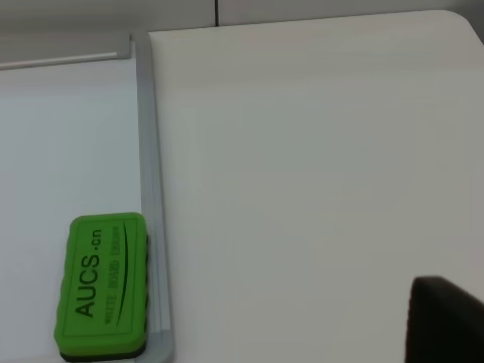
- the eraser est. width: 0.059 metres.
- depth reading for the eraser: 0.416 metres.
